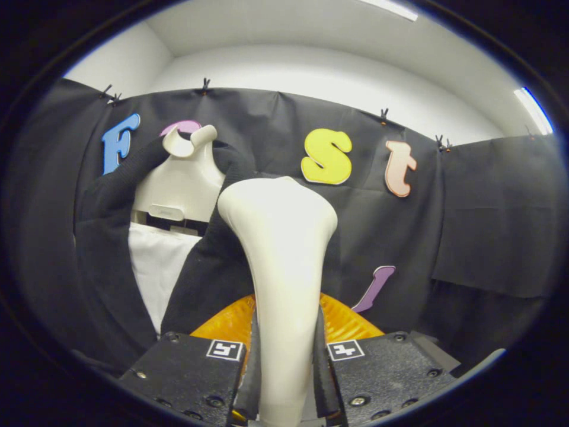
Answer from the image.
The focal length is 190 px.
What depth would a depth sensor at the camera report for the white inner shirt at pixel (157, 267), in millimetres? Number only.
174
Looking at this photo, what's the depth of the surface at (337, 326), in millimetres? Number only.
86
How far is the surface at (217, 110) from me, looking through this camera, in millimetres? Number only.
609
Is the surface at (270, 275) more distant from the camera than 51 millimeters? Answer yes or no.
yes
Give me the depth of the surface at (361, 305). In millimetres, please. Number only.
704
Give the depth of the surface at (157, 103) relative to the camera. In millimetres, please. Number only.
602
Quick one: depth of the surface at (386, 165), in millimetres? Number only.
672
